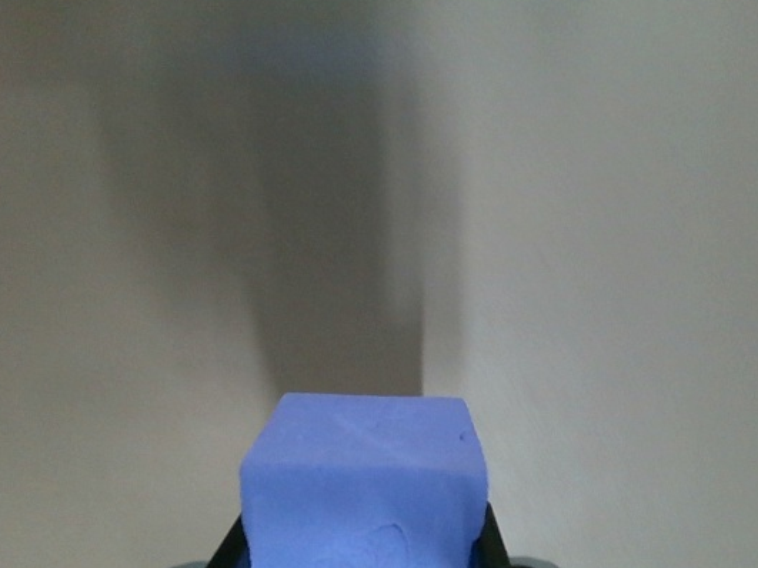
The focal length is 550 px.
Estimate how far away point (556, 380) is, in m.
0.24
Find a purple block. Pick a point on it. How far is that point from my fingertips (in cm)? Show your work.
Where the fingertips would meet: pixel (367, 524), depth ≈ 16.4 cm
Purple block: pixel (364, 488), depth ≈ 12.6 cm
Forward = object depth - fingertip depth = 12.6 - 16.4 = -3.8 cm
Right of the fingertips ≈ 0.2 cm
Down from the fingertips ≈ -2.2 cm
Total distance = sqrt(forward^2 + right^2 + down^2) = sqrt((-3.8)^2 + 0.2^2 + (-2.2)^2) = 4.4 cm
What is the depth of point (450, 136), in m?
0.23
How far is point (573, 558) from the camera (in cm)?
25.5
